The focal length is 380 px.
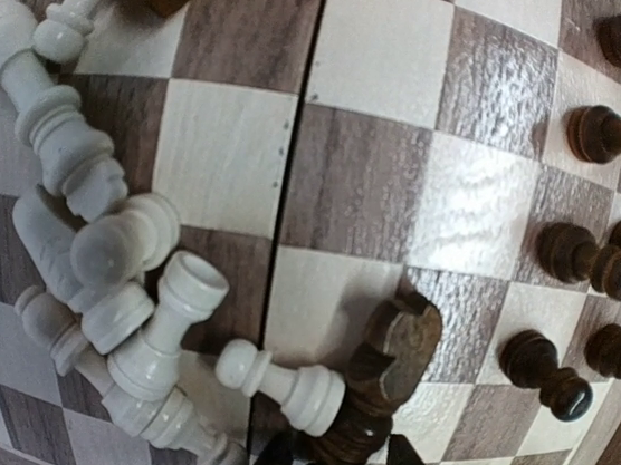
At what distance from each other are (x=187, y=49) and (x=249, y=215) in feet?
0.127

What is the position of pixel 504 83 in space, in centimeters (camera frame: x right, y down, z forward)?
(4.4, -3.5, 7.5)

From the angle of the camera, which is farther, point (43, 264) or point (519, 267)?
point (519, 267)

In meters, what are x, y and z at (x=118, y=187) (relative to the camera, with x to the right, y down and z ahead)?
(-0.037, -0.009, 0.066)

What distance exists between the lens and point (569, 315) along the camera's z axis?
0.289 feet

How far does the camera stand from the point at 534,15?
0.233 ft

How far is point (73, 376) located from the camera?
0.284ft

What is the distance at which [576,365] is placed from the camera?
0.303 ft

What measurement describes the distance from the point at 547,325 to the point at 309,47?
0.094 metres

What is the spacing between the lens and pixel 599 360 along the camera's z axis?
0.284ft

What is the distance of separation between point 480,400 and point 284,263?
69mm

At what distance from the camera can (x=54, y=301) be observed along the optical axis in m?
0.072

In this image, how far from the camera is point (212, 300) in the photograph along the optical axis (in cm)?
7.1

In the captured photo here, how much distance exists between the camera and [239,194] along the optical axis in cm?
7.8

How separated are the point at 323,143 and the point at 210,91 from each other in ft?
0.086

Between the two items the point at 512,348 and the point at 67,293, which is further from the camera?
the point at 512,348

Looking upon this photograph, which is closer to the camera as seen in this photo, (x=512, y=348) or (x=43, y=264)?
(x=43, y=264)

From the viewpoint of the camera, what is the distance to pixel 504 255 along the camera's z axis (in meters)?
0.083

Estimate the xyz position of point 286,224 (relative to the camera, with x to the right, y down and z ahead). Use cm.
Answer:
(-0.5, -0.2, 8.0)

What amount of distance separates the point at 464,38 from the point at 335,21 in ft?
0.095

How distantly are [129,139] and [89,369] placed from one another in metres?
0.052
